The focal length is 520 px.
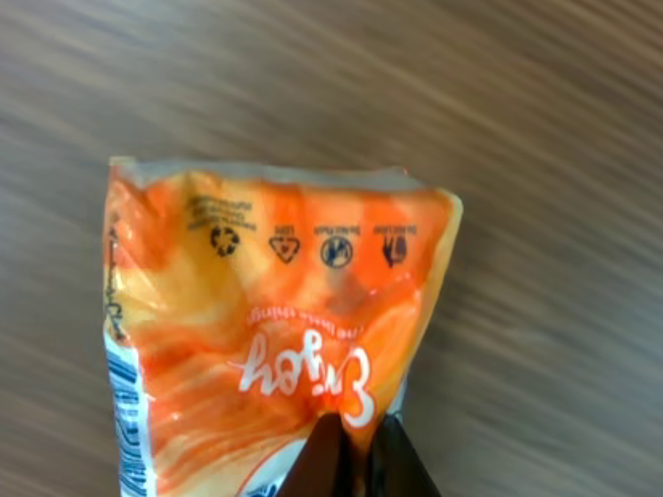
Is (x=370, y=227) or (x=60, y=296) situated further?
(x=60, y=296)

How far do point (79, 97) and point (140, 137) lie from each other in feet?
0.041

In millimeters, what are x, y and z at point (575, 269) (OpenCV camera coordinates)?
(47, 4, 97)

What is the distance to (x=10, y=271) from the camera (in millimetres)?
107

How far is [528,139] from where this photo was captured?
91 mm

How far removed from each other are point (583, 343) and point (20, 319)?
11.5cm

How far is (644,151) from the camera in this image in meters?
0.090

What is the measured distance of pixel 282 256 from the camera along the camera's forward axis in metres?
0.081

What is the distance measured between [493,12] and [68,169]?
82mm

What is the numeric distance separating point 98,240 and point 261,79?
0.147 feet

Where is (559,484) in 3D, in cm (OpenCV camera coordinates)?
(5.0, 5.2, 11.2)

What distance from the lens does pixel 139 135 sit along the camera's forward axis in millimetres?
97

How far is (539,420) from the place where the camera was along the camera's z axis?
108mm

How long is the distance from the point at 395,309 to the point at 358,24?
0.159 feet

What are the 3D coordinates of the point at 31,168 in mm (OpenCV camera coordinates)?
(-56, -15, 101)

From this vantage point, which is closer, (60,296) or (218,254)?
(218,254)

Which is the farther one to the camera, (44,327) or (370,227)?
(44,327)

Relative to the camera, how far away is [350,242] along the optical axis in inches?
3.13

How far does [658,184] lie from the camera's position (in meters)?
0.092

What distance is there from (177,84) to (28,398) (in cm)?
7.6

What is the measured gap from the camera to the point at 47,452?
12.0 centimetres
